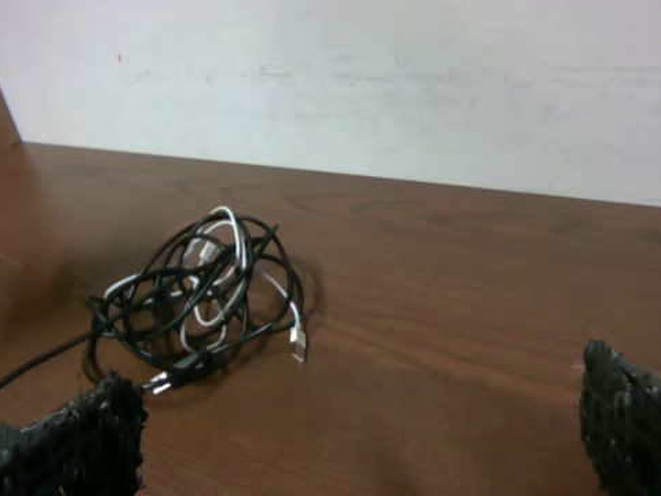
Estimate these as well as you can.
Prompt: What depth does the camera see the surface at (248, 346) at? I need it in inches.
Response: approximately 14.2 inches

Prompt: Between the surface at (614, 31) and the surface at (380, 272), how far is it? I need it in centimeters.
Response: approximately 35.5 centimeters

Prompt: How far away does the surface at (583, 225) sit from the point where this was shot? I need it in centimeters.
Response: approximately 48.8 centimeters

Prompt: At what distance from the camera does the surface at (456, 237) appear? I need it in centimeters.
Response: approximately 48.5 centimeters

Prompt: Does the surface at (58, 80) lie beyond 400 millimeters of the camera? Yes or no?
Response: yes

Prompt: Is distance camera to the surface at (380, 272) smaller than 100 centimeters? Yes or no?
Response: yes

